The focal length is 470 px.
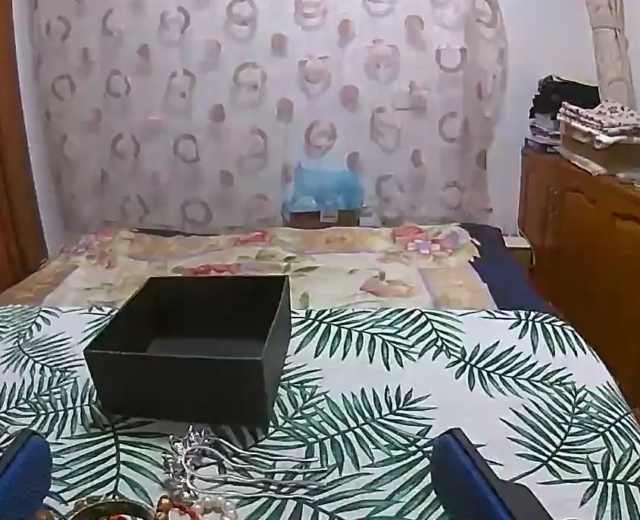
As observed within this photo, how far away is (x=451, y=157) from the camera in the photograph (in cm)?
213.7

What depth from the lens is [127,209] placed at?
7.376ft

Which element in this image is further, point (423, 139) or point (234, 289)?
point (423, 139)

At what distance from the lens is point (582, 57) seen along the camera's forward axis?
191.8 cm

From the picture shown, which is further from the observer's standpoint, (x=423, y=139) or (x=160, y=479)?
(x=423, y=139)

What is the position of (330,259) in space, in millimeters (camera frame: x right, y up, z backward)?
(31, 1, -1376)

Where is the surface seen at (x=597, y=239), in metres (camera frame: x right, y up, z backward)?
(1.031, 0.099, -1.503)

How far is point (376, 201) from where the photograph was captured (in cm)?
223.9

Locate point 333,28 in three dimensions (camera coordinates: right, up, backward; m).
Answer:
(0.098, 1.072, -1.986)

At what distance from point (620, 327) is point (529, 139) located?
1118 mm

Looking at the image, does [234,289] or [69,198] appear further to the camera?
[69,198]

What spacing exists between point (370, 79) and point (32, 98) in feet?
5.664

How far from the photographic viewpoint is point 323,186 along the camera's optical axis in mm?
2131

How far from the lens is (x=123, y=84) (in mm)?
2027

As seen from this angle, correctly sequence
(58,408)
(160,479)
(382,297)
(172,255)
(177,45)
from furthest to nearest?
1. (177,45)
2. (172,255)
3. (382,297)
4. (58,408)
5. (160,479)

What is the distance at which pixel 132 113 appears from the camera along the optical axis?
6.823 ft

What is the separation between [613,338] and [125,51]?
2.393m

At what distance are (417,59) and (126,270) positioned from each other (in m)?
1.577

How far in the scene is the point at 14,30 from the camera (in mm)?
1873

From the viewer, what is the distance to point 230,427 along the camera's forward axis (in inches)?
11.76

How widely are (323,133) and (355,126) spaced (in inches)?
6.18

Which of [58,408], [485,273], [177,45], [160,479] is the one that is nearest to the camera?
[160,479]

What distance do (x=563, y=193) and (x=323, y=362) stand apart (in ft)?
5.857
